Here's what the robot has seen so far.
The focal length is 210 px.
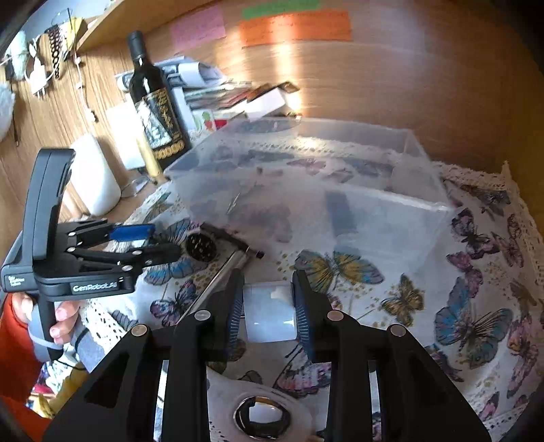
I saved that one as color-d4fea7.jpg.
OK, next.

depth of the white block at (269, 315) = 104 mm
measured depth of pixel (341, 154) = 309 mm
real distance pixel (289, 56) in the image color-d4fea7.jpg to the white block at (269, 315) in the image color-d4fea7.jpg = 404 mm
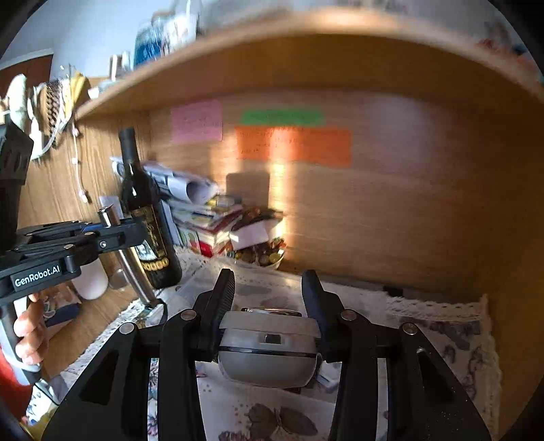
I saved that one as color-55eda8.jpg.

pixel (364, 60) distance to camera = 123 mm
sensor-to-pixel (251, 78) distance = 220 mm
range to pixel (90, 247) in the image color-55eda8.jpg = 100 mm
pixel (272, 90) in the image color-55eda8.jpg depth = 297 mm
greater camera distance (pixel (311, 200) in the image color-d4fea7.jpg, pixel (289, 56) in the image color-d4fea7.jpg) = pixel (289, 56) in the image color-d4fea7.jpg
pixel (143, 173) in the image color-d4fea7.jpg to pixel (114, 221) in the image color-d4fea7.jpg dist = 158 mm
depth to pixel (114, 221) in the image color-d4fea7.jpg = 296 mm
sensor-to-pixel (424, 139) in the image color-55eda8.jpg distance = 233 mm
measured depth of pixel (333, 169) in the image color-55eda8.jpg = 321 mm
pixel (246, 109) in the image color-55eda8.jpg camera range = 330 mm
